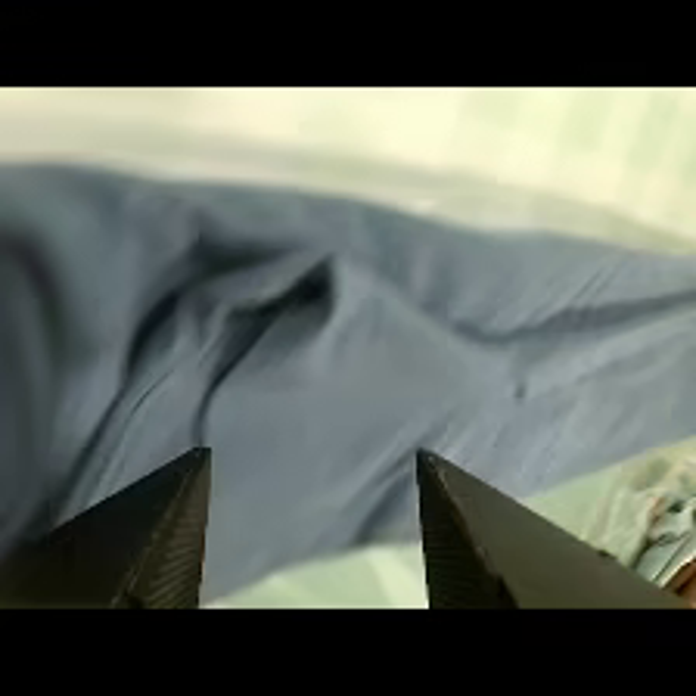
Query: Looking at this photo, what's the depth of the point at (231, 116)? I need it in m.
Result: 0.219 meters
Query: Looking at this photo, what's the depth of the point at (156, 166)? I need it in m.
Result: 0.209 meters
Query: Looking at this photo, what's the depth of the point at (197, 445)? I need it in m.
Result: 0.268 meters
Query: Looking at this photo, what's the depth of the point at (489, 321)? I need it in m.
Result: 0.367 meters
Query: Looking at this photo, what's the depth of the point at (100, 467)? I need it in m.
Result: 0.243 meters
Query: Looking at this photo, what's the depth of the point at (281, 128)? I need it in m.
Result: 0.233 meters
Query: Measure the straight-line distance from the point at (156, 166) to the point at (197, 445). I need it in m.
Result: 0.103 meters
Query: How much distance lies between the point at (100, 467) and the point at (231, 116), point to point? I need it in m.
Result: 0.118 meters
